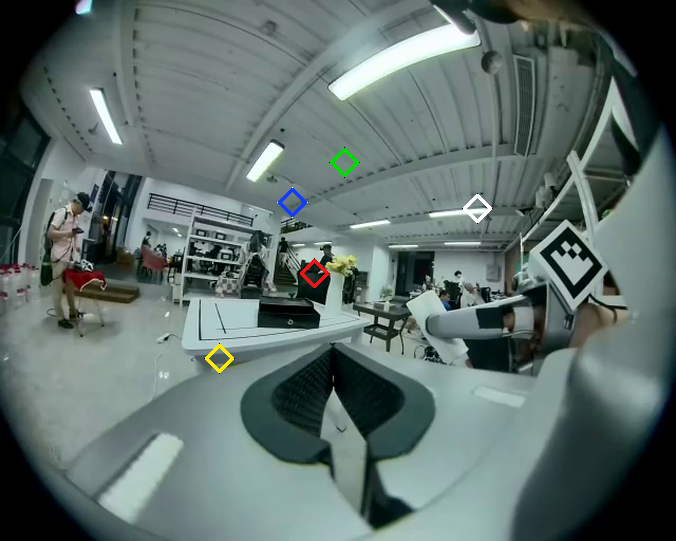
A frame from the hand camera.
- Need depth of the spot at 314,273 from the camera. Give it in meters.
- 2.76 metres.
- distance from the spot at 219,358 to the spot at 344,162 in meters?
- 2.95 metres.
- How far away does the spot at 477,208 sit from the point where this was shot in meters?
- 2.34 metres.
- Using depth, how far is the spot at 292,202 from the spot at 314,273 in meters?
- 2.67 metres.
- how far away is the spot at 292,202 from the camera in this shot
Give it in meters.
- 4.32 metres.
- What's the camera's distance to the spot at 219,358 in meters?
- 0.34 metres.
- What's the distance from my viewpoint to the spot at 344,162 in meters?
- 2.42 metres.
